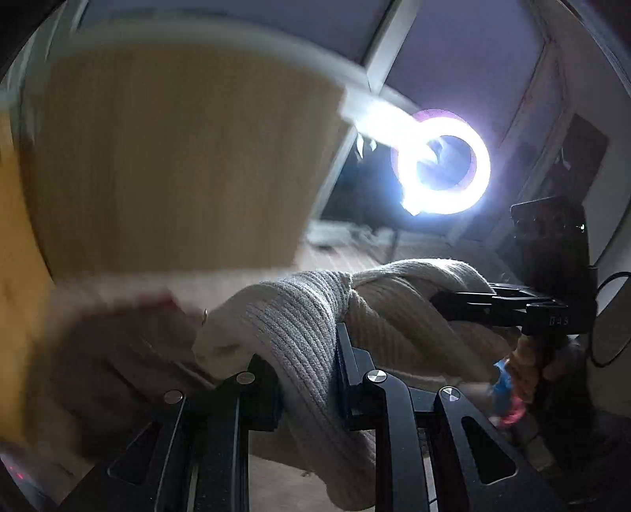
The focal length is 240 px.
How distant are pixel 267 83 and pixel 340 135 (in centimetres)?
21.7

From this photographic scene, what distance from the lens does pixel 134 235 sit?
0.35 metres

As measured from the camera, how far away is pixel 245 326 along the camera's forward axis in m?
0.09

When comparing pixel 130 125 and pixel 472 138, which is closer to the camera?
pixel 130 125

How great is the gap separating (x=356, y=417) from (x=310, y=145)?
461mm

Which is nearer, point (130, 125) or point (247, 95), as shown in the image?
point (130, 125)

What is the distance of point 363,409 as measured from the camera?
6.6 centimetres

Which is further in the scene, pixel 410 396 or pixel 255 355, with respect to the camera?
pixel 255 355

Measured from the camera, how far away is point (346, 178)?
661mm

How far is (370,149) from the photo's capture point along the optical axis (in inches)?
23.87

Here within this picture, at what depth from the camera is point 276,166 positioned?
16.66 inches

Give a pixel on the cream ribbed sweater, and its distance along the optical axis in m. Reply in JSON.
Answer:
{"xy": [292, 315], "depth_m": 0.093}

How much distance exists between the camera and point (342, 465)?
67 millimetres

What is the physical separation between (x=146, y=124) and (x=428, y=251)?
1.07m

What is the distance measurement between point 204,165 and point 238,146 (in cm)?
6.6

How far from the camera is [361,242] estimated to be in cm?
81.3

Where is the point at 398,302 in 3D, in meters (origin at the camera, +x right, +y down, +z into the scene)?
(0.060, 0.028, 0.164)

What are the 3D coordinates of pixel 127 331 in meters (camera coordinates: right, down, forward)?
(-0.276, 0.100, 0.269)
